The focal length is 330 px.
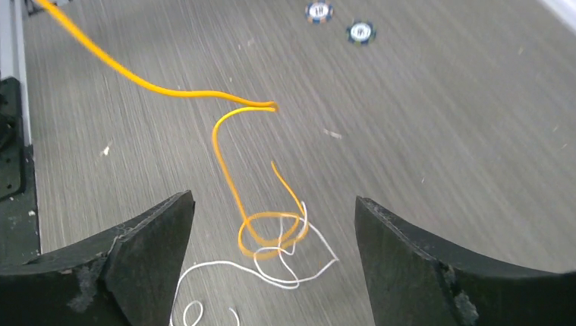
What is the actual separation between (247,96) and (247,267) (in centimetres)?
21.6

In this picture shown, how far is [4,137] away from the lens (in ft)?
1.392

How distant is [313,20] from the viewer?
0.468 metres

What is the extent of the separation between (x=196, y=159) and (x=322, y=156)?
0.505 feet

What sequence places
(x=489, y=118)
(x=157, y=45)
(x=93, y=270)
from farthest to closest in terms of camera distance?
1. (x=157, y=45)
2. (x=489, y=118)
3. (x=93, y=270)

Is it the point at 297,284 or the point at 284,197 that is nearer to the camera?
the point at 297,284

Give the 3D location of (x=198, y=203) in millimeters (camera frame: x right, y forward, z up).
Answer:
(-104, 379, -47)

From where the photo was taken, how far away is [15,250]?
1.246 ft

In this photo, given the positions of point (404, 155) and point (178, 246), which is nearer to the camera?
point (178, 246)

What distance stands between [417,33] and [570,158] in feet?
0.747

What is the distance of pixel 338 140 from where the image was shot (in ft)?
1.281

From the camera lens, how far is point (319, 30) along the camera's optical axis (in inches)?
18.11

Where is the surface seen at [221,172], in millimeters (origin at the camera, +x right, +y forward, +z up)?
(-80, 392, -11)

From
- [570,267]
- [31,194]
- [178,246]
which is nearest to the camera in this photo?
[178,246]

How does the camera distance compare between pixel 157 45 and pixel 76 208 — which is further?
pixel 157 45

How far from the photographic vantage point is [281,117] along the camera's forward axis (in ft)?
1.350

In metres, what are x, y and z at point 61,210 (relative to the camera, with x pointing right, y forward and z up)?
(-0.280, 0.395, -0.059)

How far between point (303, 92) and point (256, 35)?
123 millimetres

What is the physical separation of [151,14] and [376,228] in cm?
53.3

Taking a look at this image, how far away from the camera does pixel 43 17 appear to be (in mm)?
540

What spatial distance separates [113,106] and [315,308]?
371 millimetres

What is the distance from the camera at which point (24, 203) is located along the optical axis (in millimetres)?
403

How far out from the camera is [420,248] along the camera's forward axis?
8.7cm
